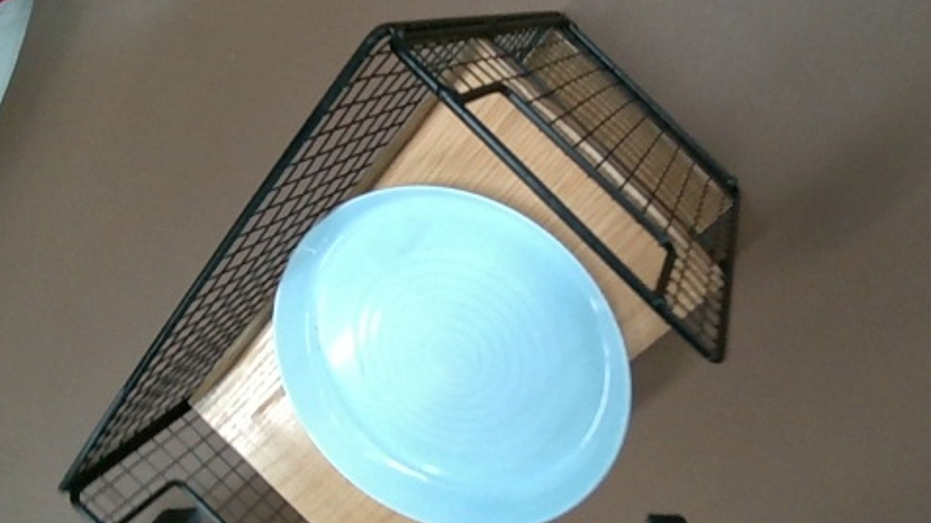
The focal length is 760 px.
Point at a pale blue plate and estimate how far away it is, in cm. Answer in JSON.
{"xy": [451, 354], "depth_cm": 33.3}
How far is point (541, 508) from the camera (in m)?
0.33
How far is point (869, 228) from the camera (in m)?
0.44
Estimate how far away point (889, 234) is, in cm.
43.7
